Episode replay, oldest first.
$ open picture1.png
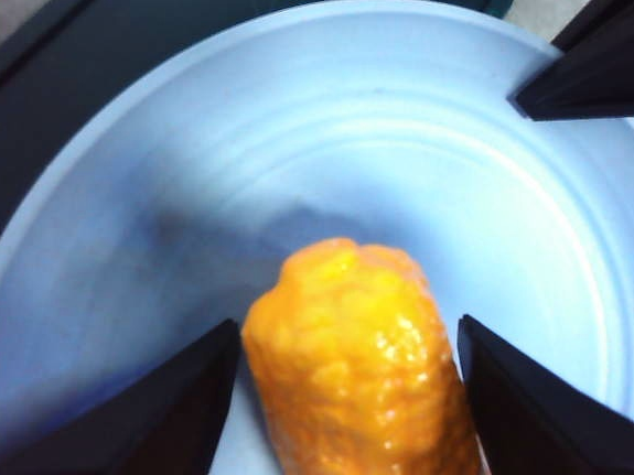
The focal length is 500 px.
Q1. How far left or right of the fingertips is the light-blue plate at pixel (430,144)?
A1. My estimate is 2.3cm right.

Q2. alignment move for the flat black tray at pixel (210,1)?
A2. Adjust 6.8cm left and 8.1cm up.

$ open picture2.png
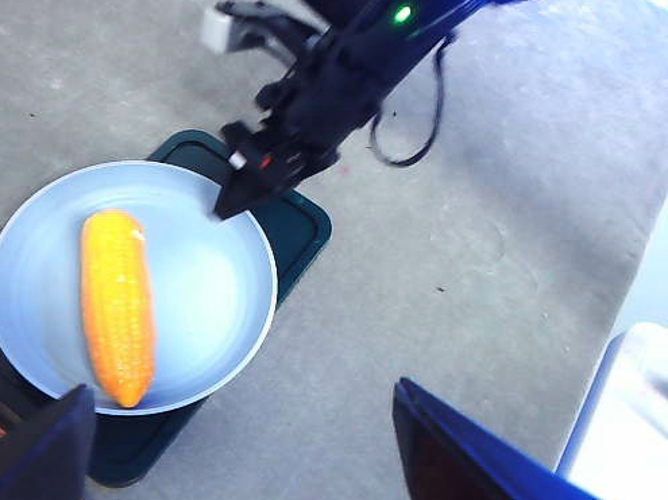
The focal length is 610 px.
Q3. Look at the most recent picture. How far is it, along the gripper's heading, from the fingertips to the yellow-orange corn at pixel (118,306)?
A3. 27.0cm more.

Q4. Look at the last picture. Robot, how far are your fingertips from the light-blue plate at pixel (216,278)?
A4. That's about 35.0cm.

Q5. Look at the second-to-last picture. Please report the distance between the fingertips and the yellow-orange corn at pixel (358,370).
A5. Roughly 2.3cm.

